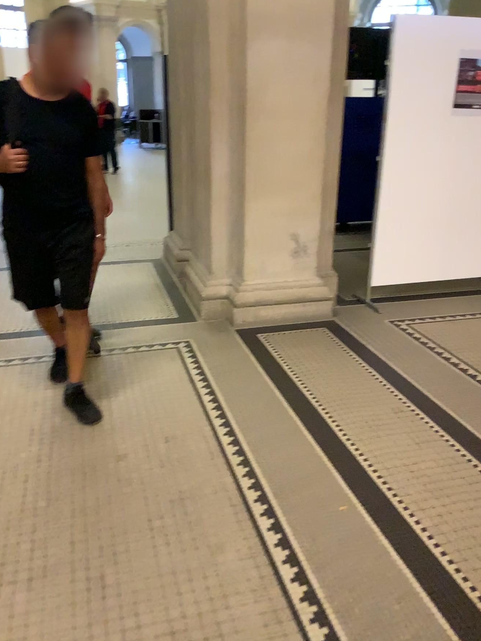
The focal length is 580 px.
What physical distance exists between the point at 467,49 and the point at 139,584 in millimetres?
3837

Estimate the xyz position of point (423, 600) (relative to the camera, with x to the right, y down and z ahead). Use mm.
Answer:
(547, 836, 1740)

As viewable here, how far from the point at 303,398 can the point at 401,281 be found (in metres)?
1.81

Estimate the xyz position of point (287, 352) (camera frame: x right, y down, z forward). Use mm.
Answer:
(279, 189, 3453)

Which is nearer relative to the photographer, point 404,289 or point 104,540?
point 104,540

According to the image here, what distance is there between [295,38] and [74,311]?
211cm

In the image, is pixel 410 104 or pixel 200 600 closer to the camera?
pixel 200 600

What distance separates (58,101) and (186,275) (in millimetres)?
1842

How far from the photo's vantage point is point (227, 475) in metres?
2.34

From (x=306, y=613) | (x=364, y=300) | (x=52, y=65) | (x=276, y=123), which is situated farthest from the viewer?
(x=364, y=300)

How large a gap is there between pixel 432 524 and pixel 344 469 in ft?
1.37

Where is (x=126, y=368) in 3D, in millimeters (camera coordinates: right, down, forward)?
(-637, 269, 3242)

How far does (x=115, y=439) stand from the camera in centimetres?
257

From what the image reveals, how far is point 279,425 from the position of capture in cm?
268

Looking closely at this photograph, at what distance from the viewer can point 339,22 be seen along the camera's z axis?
3.48 m

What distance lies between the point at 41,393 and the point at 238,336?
1266 millimetres

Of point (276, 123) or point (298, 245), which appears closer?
point (276, 123)

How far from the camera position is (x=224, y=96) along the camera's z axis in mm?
3584

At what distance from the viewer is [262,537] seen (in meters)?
2.00

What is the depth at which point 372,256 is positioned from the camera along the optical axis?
425cm

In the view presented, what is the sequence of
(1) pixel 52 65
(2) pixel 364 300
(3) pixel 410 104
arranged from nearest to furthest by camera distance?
(1) pixel 52 65, (3) pixel 410 104, (2) pixel 364 300

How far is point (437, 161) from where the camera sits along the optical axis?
412 cm

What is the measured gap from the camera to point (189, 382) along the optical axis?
3.10 meters
